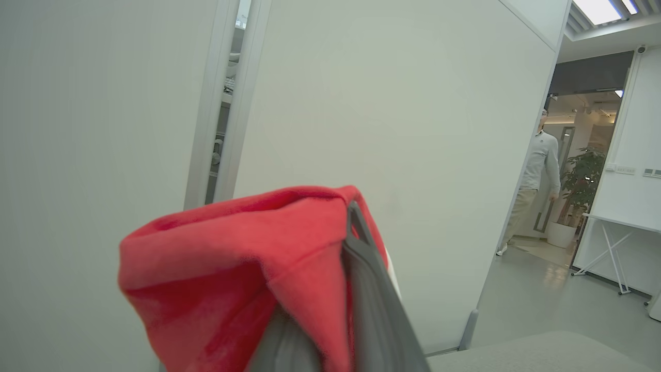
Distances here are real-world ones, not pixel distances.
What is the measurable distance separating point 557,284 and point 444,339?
7.896ft

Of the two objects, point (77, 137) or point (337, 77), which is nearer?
point (77, 137)

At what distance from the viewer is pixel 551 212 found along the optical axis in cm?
385.7

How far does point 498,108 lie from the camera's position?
2.630ft

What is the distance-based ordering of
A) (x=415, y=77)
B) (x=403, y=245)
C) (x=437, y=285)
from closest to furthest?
(x=415, y=77)
(x=403, y=245)
(x=437, y=285)

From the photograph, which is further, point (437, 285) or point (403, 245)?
point (437, 285)

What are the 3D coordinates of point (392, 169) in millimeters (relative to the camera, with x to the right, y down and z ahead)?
(167, -43, 675)

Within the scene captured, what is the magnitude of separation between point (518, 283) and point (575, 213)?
2.319 meters

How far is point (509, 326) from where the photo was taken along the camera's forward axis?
1.563 meters

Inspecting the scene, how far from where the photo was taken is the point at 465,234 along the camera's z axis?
0.861 m

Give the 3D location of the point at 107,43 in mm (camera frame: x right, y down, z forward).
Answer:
(-358, -228, 388)

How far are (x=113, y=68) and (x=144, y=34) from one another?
76 mm

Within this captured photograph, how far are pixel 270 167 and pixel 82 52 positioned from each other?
1.163 ft

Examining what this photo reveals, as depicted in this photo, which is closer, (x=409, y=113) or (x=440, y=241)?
(x=409, y=113)

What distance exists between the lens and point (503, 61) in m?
0.766

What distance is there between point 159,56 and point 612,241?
13.640 feet

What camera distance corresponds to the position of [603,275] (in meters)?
2.715

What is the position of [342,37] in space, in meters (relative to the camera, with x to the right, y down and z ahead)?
(0.027, -0.318, 0.540)

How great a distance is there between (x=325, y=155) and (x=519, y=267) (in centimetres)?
315.8

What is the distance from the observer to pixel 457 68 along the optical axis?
690 millimetres

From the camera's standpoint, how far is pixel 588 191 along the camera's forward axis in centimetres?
335.2

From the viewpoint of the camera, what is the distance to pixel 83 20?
36.8cm

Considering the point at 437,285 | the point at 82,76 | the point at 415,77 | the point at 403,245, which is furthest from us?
the point at 437,285
